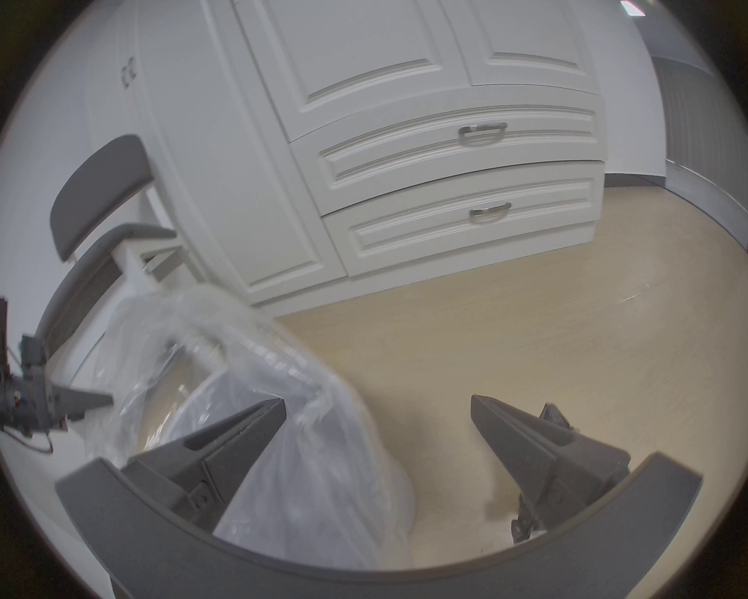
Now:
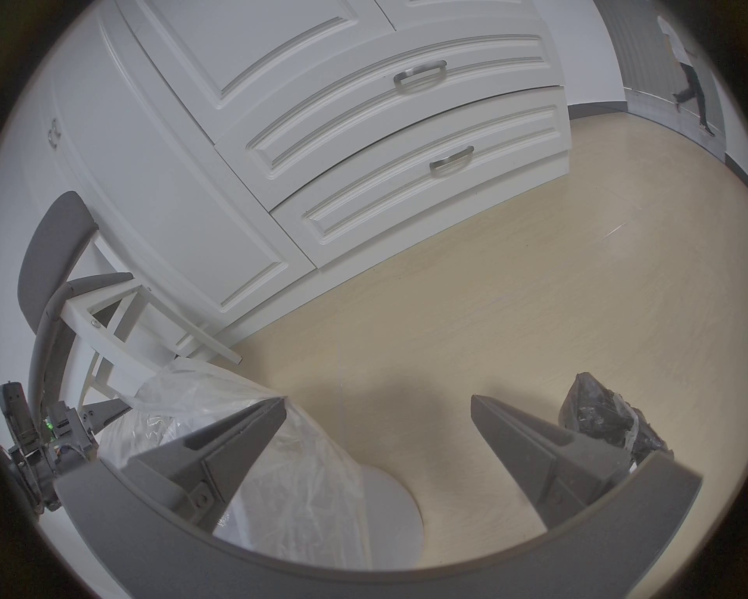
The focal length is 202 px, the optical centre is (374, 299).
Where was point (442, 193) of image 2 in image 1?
[475, 238]
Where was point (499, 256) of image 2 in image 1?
[511, 306]
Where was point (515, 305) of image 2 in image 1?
[515, 351]
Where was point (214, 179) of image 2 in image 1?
[280, 173]
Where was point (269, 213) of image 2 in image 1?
[321, 217]
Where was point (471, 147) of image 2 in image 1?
[509, 204]
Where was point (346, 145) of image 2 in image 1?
[403, 178]
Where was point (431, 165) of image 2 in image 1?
[471, 212]
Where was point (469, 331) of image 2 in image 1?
[471, 364]
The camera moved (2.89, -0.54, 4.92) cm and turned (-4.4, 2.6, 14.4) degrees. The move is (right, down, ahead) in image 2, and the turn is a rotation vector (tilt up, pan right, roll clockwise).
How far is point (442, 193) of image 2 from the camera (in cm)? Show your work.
Match in image 1: (475, 238)
Lens distortion: too large to triangulate
Depth by eye ≈ 41.4 cm
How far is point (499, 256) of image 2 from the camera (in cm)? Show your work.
Match in image 1: (511, 306)
Lens distortion: too large to triangulate
Depth by eye ≈ 35.8 cm
